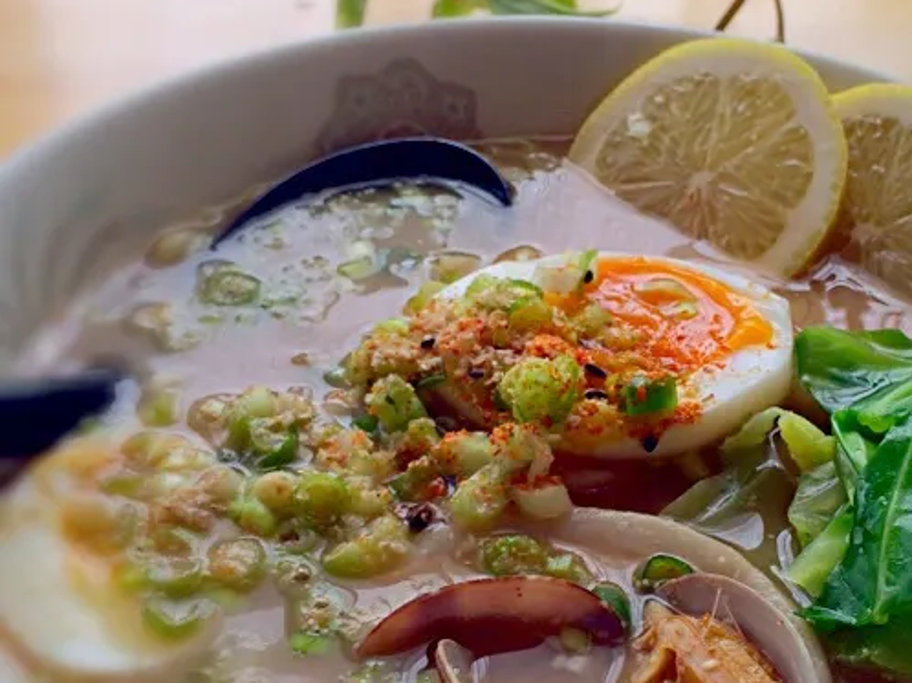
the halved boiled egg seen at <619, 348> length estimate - 55 mm.
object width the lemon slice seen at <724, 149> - 43 mm.
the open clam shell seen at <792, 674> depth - 314 mm.
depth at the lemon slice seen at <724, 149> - 385 mm.
